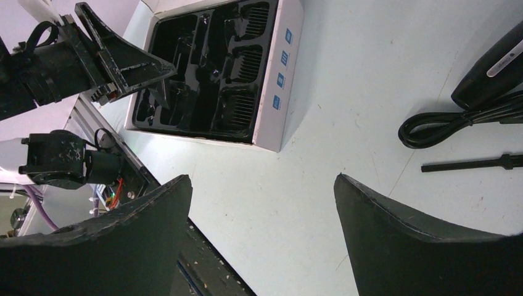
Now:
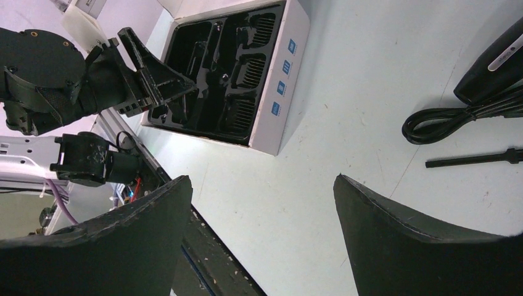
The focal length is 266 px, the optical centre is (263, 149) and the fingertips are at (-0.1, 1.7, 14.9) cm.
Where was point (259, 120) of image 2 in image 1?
[262, 114]
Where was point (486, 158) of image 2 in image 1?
[482, 163]
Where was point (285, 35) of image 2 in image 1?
[282, 24]
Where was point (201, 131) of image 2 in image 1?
[196, 131]
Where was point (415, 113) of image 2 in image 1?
[412, 116]
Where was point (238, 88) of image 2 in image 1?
[233, 83]
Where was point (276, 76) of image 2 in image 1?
[275, 67]
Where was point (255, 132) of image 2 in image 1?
[258, 128]
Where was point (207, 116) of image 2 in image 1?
[200, 115]
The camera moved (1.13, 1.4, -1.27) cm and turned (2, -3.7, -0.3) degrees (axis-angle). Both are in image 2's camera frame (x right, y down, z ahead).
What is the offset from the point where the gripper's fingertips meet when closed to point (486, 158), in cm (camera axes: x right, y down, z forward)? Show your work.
In image 1: (482, 163)
Lens distortion: small
With the camera's turn undone = (482, 163) rotated by (-2, 3.7, 0.3) degrees = (513, 175)
Parallax in x = 513 - 486 = 27 px
Pixels from centre = 513 - 263 = 250 px
Depth = (focal length × move right - pixels from centre × move ahead) / parallax = (266 × 1.13 - 250 × (-1.27)) / 27 = (300.58 - (-317.5)) / 27 = 618.08 / 27 = 22.9 cm
Right of the camera ≈ 19.5 cm
Down from the camera ≈ 0.8 cm
From the fingertips = (right, down, depth) - fingertips = (19.5, 0.8, 22.9) - (-0.1, 1.7, 14.9) = (19.6, -0.9, 8.0) cm
Would closing now pinch that exact spot? no
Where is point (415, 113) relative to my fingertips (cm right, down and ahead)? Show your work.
In image 1: (412, 116)
Lens distortion: small
With the camera's turn undone = (412, 116) rotated by (-2, 3.7, 0.3) degrees = (435, 125)
Parallax in x = 435 - 415 = 20 px
Pixels from centre = 435 - 263 = 172 px
Depth = (focal length × move right - pixels from centre × move ahead) / parallax = (266 × 1.13 - 172 × (-1.27)) / 20 = (300.58 - (-218.44)) / 20 = 519.02 / 20 = 26.0 cm
Right of the camera = (x - centre x) × depth / focal length = (415 - 263) × 26.0 / 266 = 14.9 cm
Down from the camera = (y - centre y) × depth / focal length = (113 - 149) × 26.0 / 266 = -3.5 cm
From the fingertips = (right, down, depth) - fingertips = (14.9, -3.5, 26.0) - (-0.1, 1.7, 14.9) = (15.0, -5.2, 11.1) cm
Would closing now pinch that exact spot? no
